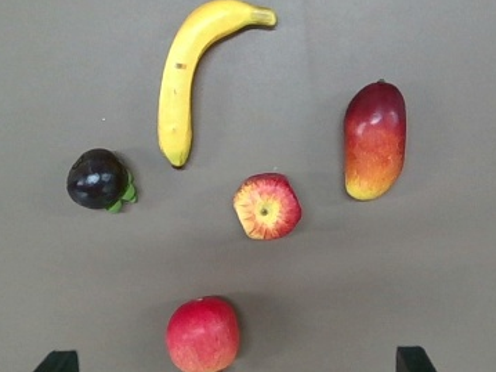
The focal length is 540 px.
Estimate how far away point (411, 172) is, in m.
0.58
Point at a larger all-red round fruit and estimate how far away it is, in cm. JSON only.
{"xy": [202, 331], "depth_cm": 53.8}
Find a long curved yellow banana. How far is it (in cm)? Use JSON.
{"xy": [217, 20], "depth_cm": 53.0}
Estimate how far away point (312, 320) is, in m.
0.60
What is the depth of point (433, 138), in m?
0.58
